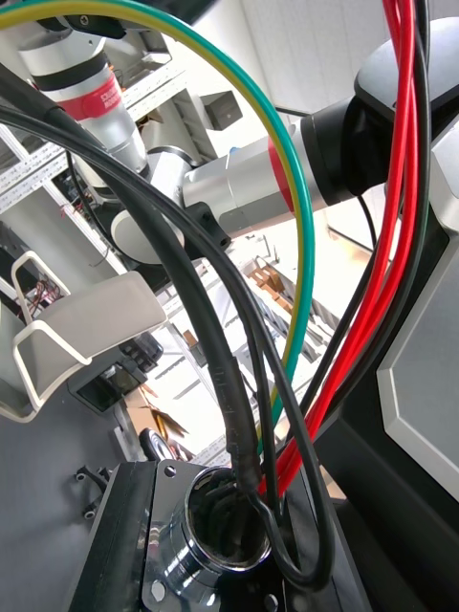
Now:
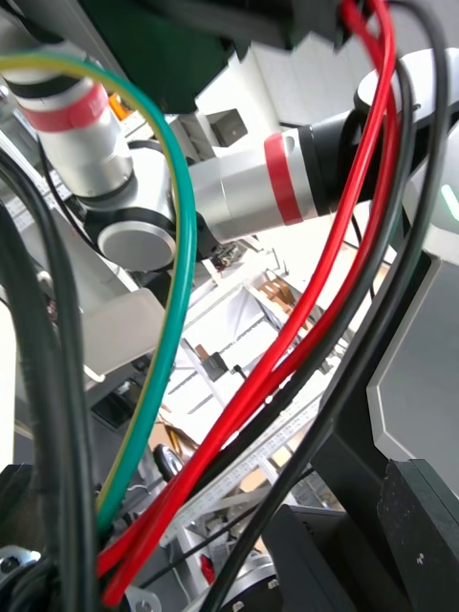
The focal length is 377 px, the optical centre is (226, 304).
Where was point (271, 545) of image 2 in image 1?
hidden
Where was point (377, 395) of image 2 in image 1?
[389, 378]
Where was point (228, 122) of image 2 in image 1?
[222, 105]
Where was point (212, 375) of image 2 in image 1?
[200, 361]
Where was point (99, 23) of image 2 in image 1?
out of view
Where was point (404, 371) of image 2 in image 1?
[420, 353]
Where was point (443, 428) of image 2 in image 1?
out of view
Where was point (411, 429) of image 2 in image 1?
[427, 415]
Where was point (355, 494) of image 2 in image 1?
[360, 483]
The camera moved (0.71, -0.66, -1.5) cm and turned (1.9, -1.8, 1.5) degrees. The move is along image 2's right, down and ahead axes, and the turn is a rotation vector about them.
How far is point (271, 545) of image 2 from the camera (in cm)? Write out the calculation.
In image 1: hidden, so can't triangulate
Estimated depth ≈ 21.3 cm
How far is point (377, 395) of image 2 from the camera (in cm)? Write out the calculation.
In image 1: (389, 378)
Lens distortion: small
Corrected for the turn = (389, 378) rotated by (-1.9, 1.8, -1.5) degrees = (407, 388)
Disparity in x = 407 - 377 = 30 px
Pixels from centre = 407 - 226 = 181 px
Depth = (focal length · move right - pixels from centre · move ahead) / disparity = (377 · 0.71 - 181 · (-1.5)) / 30 = (267.67 - (-271.5)) / 30 = 539.17 / 30 = 18.0 cm
